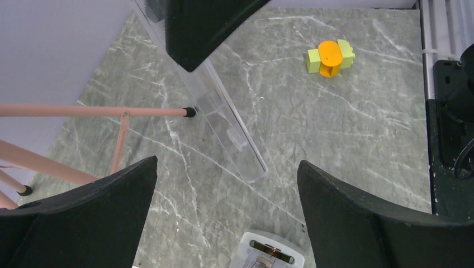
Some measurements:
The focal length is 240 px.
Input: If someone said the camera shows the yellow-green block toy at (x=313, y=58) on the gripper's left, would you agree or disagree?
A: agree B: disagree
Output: B: disagree
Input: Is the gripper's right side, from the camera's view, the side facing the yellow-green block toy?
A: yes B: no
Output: A: yes
